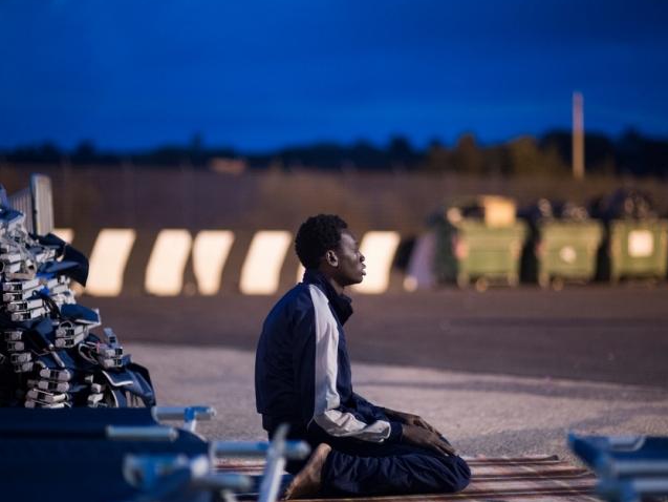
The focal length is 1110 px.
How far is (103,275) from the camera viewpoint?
22113 mm

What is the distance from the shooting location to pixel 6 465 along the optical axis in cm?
378

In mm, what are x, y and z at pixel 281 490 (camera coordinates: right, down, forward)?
(-270, 1232, 5695)

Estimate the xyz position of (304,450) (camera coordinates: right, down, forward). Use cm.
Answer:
(-10, 68, 380)

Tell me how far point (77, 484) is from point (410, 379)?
24.6 ft

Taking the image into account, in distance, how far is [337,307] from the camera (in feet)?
18.6

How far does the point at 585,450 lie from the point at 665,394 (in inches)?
251

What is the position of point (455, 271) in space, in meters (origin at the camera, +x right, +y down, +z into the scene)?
(2.92, 0.49, 26.52)

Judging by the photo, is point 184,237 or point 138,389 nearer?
point 138,389

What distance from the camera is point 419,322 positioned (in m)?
16.8

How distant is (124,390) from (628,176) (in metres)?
38.7

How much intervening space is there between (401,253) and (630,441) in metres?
23.7

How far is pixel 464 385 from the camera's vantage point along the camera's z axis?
1032 centimetres

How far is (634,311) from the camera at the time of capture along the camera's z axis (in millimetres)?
19003

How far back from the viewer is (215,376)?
1092cm

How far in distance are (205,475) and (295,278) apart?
20.1 metres

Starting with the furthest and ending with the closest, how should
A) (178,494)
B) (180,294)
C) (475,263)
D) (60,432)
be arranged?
(475,263)
(180,294)
(60,432)
(178,494)

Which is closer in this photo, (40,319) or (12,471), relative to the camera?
(12,471)

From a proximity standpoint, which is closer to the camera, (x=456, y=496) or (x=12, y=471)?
(x=12, y=471)

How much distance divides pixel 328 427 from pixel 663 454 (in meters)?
1.92

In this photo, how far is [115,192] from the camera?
3055 centimetres

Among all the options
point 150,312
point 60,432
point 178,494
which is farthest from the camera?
point 150,312

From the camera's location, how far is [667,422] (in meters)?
8.31
